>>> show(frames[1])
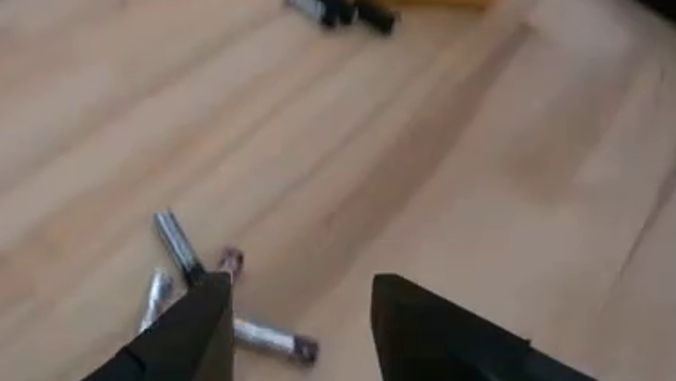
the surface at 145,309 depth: 25 cm.
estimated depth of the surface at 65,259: 25 cm.
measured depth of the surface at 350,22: 40 cm.
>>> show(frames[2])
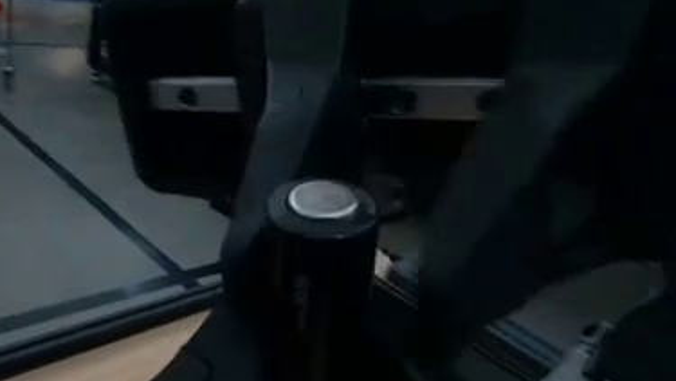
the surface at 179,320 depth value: 58 cm.
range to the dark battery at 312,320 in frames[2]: 8 cm.
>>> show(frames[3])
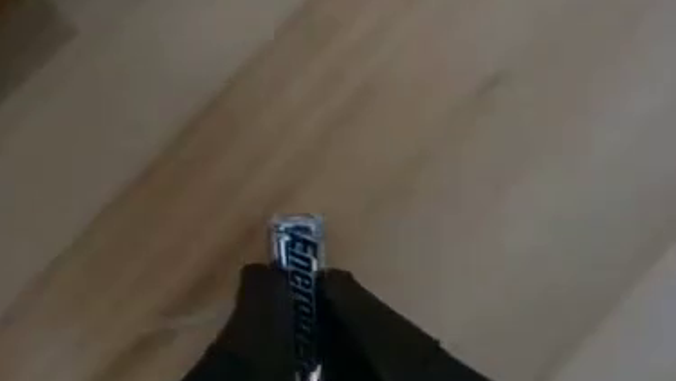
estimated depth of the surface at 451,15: 10 cm.
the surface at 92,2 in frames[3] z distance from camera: 8 cm.
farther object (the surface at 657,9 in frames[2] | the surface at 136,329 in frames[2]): The surface at 136,329 in frames[2].
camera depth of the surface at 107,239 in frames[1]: 26 cm.
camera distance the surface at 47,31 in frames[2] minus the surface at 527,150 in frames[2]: 418 cm.
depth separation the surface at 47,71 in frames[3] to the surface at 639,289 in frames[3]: 4 cm.
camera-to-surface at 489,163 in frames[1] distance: 37 cm.
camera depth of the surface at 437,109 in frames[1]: 38 cm.
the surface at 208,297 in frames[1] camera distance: 9 cm.
